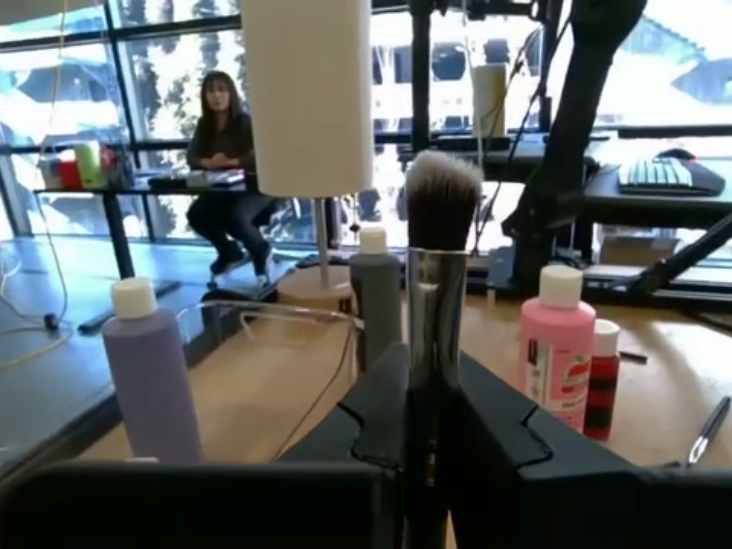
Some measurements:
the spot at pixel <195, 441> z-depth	38.6 cm
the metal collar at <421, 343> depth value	8.0 cm
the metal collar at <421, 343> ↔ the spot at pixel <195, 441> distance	35.8 cm
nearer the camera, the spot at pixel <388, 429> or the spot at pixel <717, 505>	the spot at pixel <717, 505>
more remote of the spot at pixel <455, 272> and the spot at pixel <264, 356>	the spot at pixel <264, 356>
